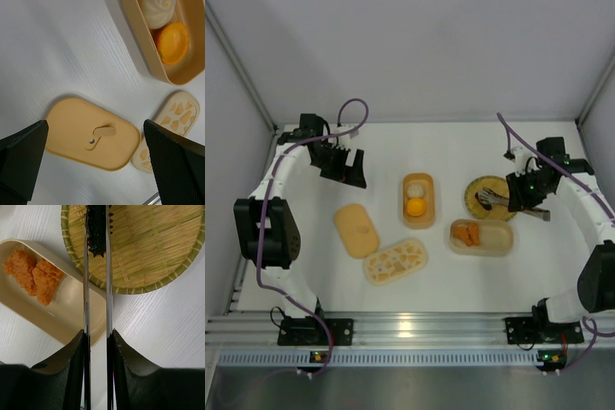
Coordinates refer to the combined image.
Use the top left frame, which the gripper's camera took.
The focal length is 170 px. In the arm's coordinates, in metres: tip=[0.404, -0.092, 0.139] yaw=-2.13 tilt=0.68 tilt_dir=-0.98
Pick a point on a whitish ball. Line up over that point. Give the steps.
Whitish ball: at (161, 15)
Spot straight below the gripper: (71, 96)
Offset right in the picture: about 0.125 m
Offset up in the picture: about 0.115 m
Picture right, in the arm's axes = (cos(yaw), sin(yaw)) = (cos(-2.13), sin(-2.13)) = (-0.531, -0.848)
Picture up, in the arm's axes = (-sin(yaw), cos(yaw)) = (0.848, -0.531)
Move = offset right * picture right + offset up * picture up = 0.125 * (-0.531, -0.848) + 0.115 * (0.848, -0.531) = (0.031, -0.167) m
Target = tip + move = (0.404, -0.092) + (0.031, -0.167) = (0.435, -0.259) m
Distance to move = sqrt(0.031^2 + (-0.167)^2) = 0.170 m
Lined up before the move (within 0.02 m)? 0.170 >= 0.02, so no
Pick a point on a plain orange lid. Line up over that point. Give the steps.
Plain orange lid: at (74, 128)
Spot straight below the gripper: (71, 96)
Offset right in the picture: about 0.003 m
Offset up in the picture: about -0.054 m
Picture right, in the arm's axes = (cos(yaw), sin(yaw)) = (cos(-2.13), sin(-2.13)) = (-0.531, -0.848)
Picture up, in the arm's axes = (-sin(yaw), cos(yaw)) = (0.848, -0.531)
Move = offset right * picture right + offset up * picture up = 0.003 * (-0.531, -0.848) + (-0.054) * (0.848, -0.531) = (-0.047, 0.026) m
Target = tip + move = (0.404, -0.092) + (-0.047, 0.026) = (0.357, -0.066) m
Distance to move = sqrt((-0.047)^2 + 0.026^2) = 0.054 m
Lined up before the move (within 0.02 m)? 0.054 >= 0.02, so no
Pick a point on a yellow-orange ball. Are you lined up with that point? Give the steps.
Yellow-orange ball: at (173, 41)
Spot straight below the gripper: (71, 96)
Offset right in the picture: about 0.162 m
Offset up in the picture: about 0.081 m
Picture right, in the arm's axes = (cos(yaw), sin(yaw)) = (cos(-2.13), sin(-2.13)) = (-0.531, -0.848)
Picture up, in the arm's axes = (-sin(yaw), cos(yaw)) = (0.848, -0.531)
Move = offset right * picture right + offset up * picture up = 0.162 * (-0.531, -0.848) + 0.081 * (0.848, -0.531) = (-0.017, -0.180) m
Target = tip + move = (0.404, -0.092) + (-0.017, -0.180) = (0.387, -0.272) m
Distance to move = sqrt((-0.017)^2 + (-0.180)^2) = 0.181 m
Lined up (within 0.02 m)? 0.181 >= 0.02, so no
